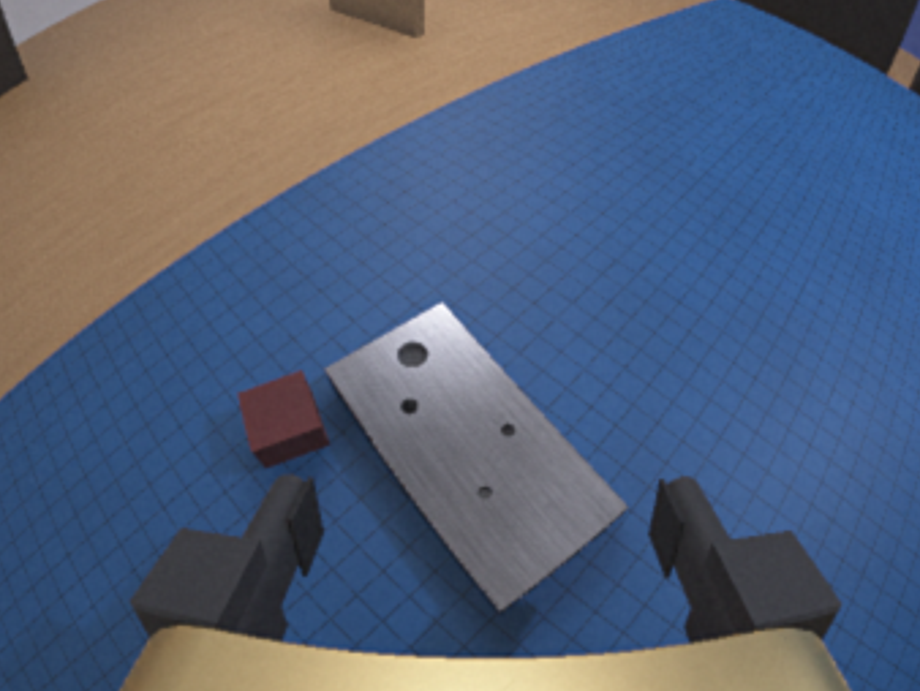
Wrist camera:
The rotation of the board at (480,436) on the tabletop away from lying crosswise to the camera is 54 degrees.
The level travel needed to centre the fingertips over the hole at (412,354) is 8 centimetres.
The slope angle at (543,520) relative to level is 0 degrees.
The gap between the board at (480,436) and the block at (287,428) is 1 centimetre.
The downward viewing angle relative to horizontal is 56 degrees.
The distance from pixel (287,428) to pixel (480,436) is 8 centimetres.
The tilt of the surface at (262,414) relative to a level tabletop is 0 degrees.
